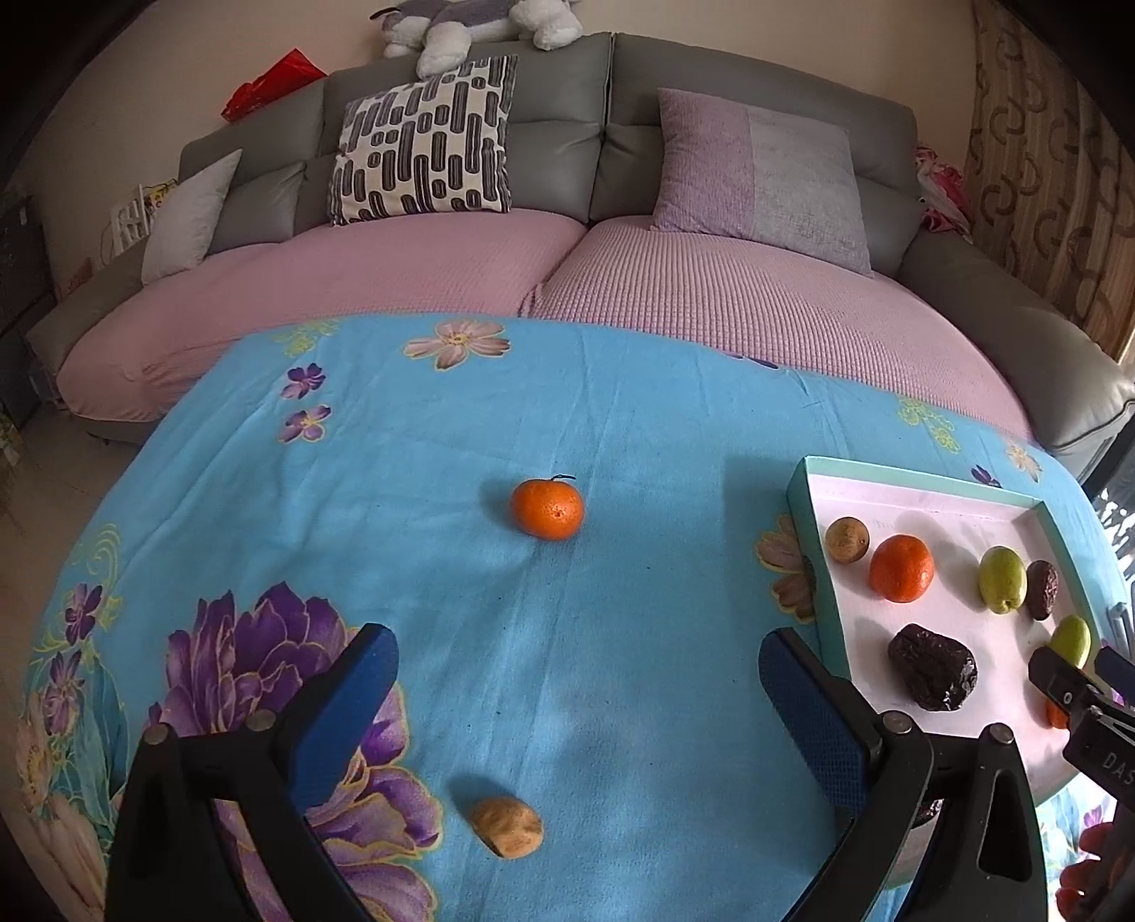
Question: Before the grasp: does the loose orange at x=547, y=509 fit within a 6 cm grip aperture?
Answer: Yes.

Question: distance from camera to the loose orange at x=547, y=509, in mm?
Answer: Roughly 205 mm from the viewpoint.

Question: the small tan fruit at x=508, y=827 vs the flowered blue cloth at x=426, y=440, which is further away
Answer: The flowered blue cloth is more distant.

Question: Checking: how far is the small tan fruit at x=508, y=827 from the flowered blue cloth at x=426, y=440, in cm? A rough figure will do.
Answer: I'd say 22 cm.

